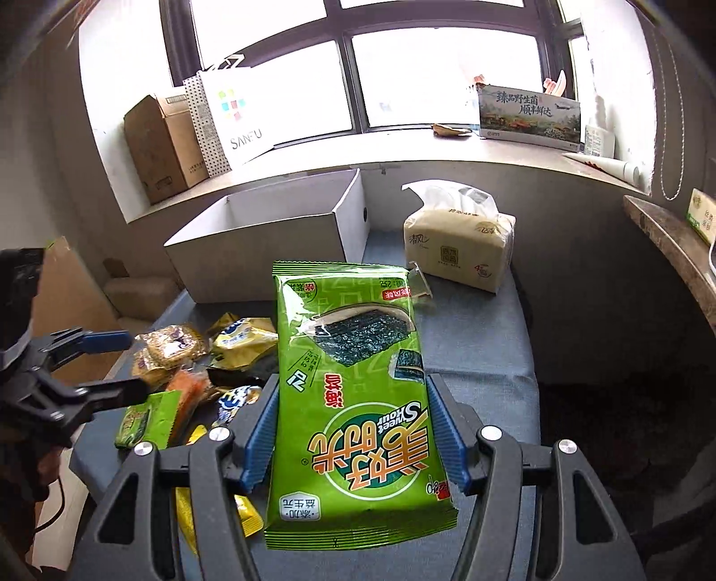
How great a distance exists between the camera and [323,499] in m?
0.083

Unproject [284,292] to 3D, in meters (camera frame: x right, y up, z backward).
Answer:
(-0.035, 0.008, -0.139)

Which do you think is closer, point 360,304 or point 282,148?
point 360,304

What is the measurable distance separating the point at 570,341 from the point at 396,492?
0.682 meters

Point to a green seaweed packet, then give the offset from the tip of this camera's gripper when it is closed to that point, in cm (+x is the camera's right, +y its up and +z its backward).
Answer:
(354, 385), offset (0.0, 0.4, 1.6)

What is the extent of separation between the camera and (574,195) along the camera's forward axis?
32.8cm

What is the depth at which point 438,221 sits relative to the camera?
0.319m

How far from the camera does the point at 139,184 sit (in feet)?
2.369

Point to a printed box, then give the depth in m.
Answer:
(528, 116), 0.465 m

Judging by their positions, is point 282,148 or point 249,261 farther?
point 282,148

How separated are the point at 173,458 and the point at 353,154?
58.4cm

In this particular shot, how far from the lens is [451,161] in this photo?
384mm

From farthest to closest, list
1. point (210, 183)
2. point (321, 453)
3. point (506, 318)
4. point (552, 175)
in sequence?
point (210, 183), point (552, 175), point (506, 318), point (321, 453)

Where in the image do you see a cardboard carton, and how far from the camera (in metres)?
(161, 143), 0.616 metres

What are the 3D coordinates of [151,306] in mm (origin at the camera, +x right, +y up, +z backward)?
(-746, 11, -828)

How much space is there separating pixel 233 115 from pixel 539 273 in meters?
1.040

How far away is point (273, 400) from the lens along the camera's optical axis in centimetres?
10.0

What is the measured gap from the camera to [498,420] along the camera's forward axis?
0.202m

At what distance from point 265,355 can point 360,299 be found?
14.3cm

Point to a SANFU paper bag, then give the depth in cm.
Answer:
(233, 116), 73.0 cm

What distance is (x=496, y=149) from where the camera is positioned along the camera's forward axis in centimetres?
44.8
